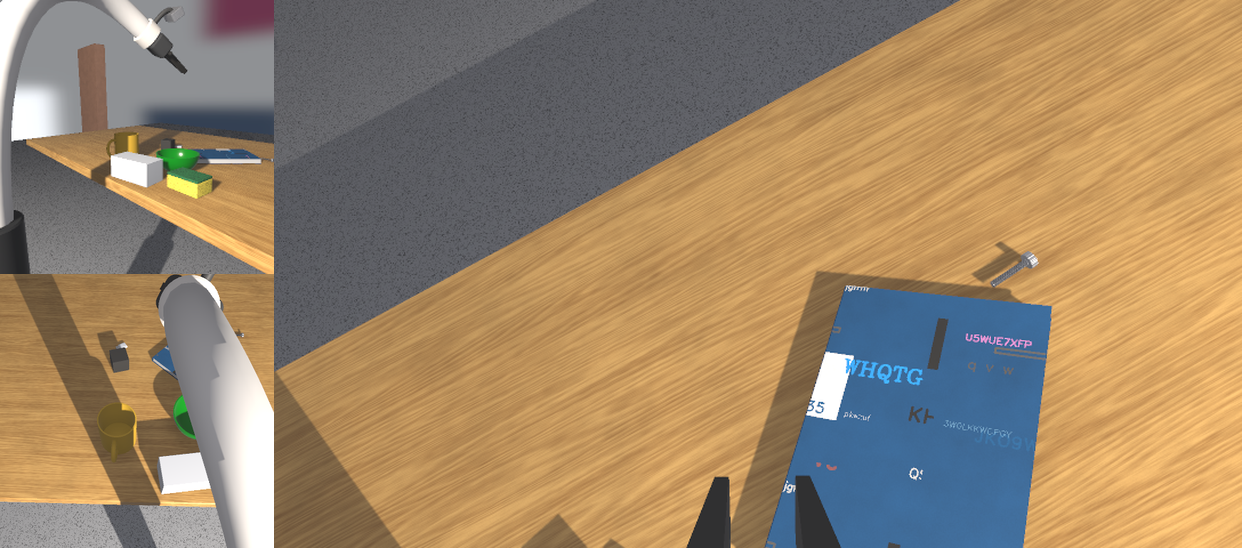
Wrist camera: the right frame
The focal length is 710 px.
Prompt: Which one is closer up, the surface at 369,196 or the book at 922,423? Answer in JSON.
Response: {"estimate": "book at 922,423"}

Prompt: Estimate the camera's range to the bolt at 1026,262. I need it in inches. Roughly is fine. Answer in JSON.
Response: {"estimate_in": 20}

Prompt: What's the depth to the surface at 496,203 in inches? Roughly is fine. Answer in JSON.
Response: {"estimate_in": 69}

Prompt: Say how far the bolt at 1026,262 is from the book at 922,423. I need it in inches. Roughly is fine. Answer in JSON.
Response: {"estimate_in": 6}

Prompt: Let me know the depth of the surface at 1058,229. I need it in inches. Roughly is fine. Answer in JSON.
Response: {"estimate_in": 20}

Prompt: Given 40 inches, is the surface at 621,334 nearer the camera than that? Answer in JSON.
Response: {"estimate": true}

